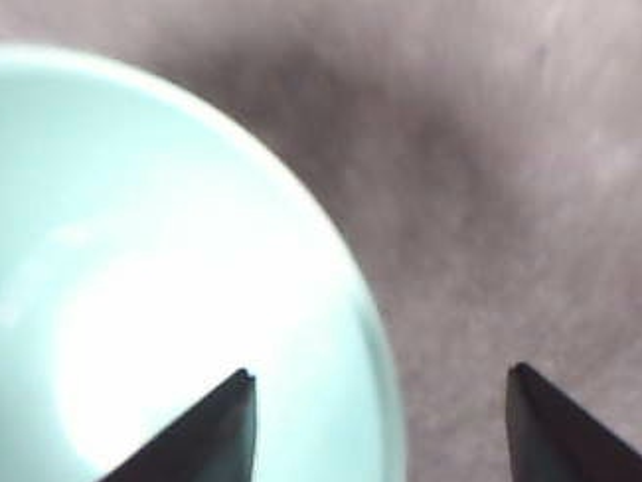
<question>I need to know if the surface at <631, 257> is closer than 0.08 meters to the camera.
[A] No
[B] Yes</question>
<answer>[A]</answer>
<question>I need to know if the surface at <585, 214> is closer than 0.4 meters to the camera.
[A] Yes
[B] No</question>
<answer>[A]</answer>
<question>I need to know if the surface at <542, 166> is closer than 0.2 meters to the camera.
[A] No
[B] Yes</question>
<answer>[B]</answer>
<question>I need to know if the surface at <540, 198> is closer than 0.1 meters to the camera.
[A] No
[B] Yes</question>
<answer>[A]</answer>
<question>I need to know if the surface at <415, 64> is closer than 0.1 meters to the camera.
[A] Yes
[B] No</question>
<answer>[B]</answer>
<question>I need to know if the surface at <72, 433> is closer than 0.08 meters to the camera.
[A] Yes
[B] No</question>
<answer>[B]</answer>
